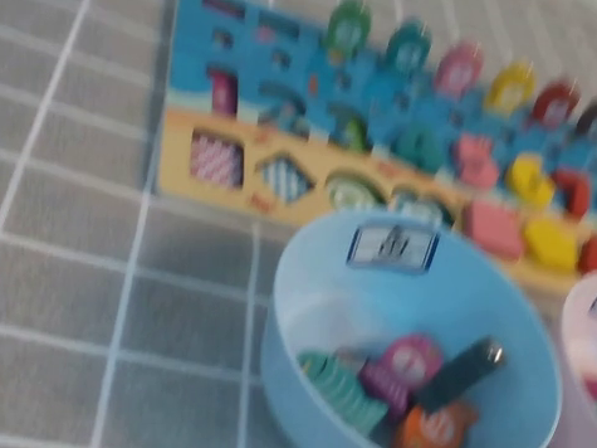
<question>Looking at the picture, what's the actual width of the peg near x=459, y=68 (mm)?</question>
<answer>Approximately 25 millimeters.</answer>
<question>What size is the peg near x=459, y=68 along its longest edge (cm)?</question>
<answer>Looks like 3.6 centimeters.</answer>
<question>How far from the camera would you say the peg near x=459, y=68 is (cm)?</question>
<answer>Maybe 47.4 centimeters.</answer>
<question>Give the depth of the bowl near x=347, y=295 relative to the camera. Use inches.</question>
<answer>That's 12.8 inches.</answer>
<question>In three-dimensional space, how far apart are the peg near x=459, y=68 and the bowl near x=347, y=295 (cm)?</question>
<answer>I get 20.6 centimeters.</answer>
